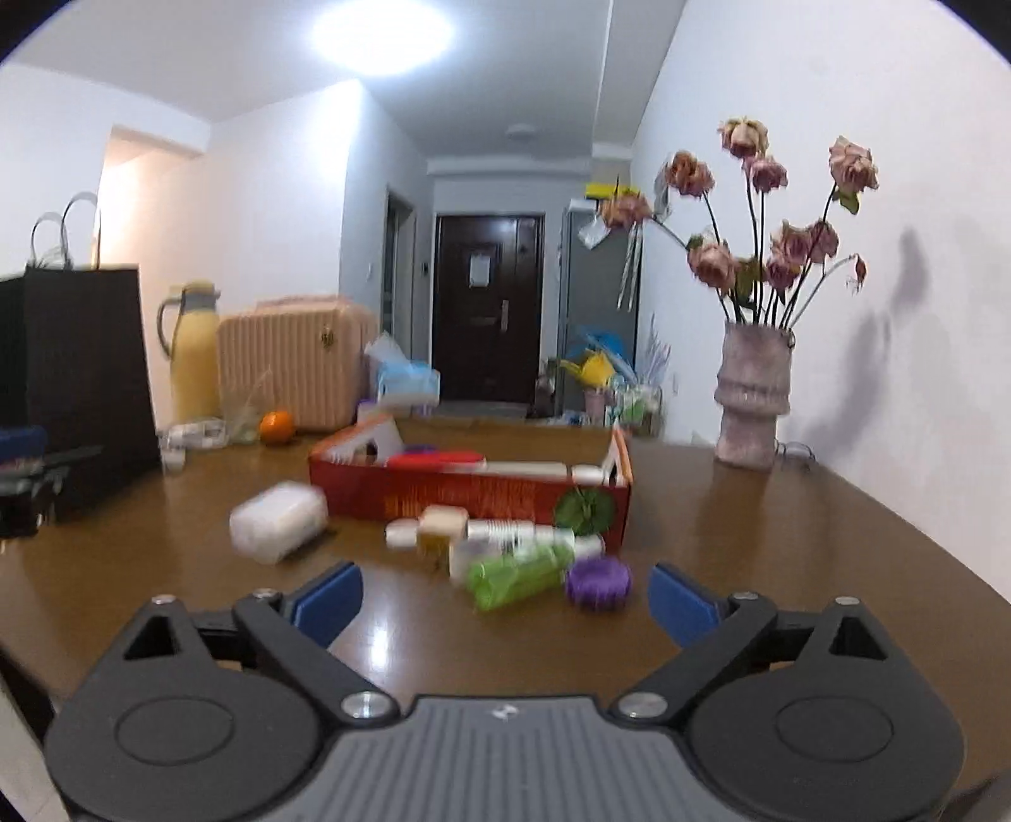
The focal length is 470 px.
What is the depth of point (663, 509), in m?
0.530
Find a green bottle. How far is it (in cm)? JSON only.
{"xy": [519, 575], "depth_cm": 34.1}
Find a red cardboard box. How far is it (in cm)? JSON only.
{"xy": [480, 492], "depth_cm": 43.3}
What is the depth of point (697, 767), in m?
0.043
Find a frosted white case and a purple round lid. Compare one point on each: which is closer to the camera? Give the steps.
Frosted white case: at (273, 519), depth ≈ 37.9 cm
Purple round lid: at (597, 582), depth ≈ 33.9 cm
Compare the depths: 33.9 < 37.9
Closer to the camera: purple round lid
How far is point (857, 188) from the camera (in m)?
0.415
